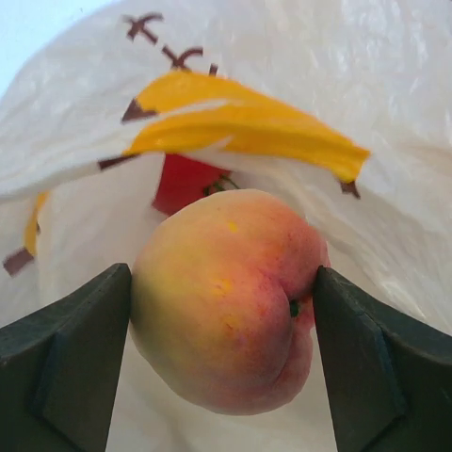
### What's the actual width across the peach? Give it in cm. Format: JSON
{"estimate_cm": 6.0}

